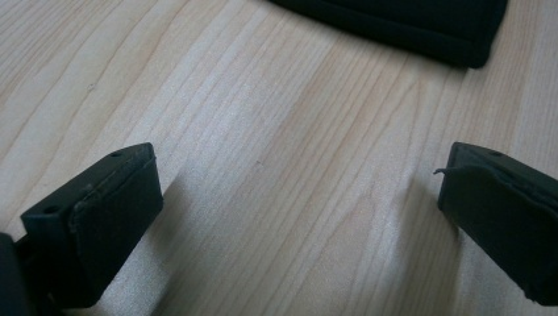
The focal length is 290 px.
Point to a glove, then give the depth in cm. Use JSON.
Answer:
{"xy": [407, 25], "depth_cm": 11.4}

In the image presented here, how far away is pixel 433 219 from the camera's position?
94mm

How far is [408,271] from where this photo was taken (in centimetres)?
8.7

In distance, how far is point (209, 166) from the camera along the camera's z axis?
0.100 meters

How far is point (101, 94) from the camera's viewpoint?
0.112 m

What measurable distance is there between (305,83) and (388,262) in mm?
71

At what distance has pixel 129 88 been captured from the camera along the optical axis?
0.113 metres

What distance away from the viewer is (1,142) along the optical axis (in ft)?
0.339

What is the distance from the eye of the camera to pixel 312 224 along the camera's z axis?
9.3 cm

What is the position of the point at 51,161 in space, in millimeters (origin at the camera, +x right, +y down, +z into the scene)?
(-81, 1, 101)

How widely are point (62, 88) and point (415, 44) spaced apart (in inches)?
5.66

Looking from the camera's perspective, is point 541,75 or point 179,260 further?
point 541,75

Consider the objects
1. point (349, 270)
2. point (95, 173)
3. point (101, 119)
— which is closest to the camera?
point (95, 173)

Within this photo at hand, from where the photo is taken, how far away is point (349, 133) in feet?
0.347

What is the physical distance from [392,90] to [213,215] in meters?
0.083

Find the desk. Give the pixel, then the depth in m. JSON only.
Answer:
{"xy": [263, 132], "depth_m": 0.106}

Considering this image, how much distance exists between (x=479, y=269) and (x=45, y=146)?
153mm

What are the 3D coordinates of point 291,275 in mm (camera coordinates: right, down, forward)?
(4, 36, 87)

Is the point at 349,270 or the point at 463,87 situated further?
the point at 463,87
